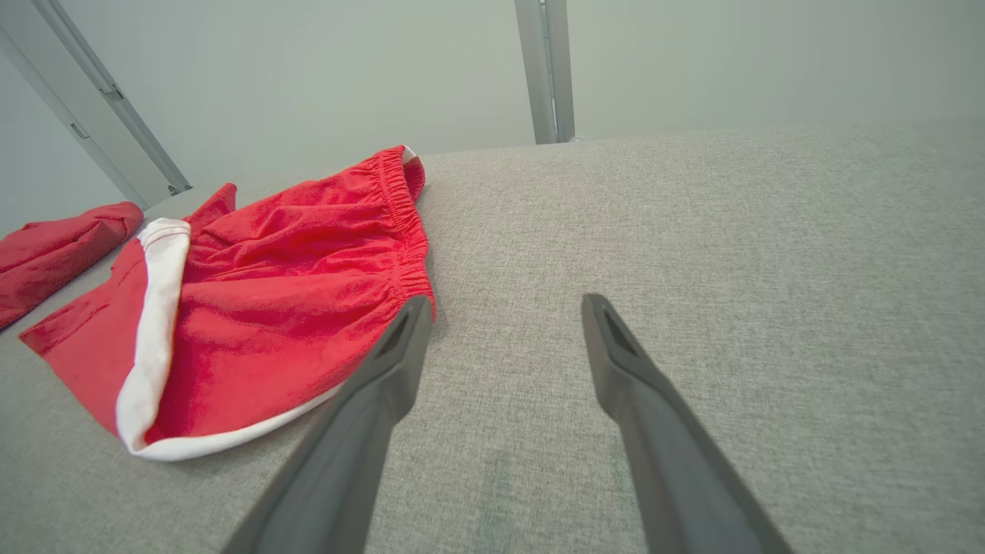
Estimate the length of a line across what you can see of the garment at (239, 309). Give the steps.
Physical span ≈ 26.5 cm
Opposite edges: (105, 426), (416, 157)
Apparent span = √((416 - 105)² + (426 - 157)²) = 411 px
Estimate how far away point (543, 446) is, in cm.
14.8
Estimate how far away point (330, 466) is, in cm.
6.1
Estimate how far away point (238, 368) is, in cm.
20.4
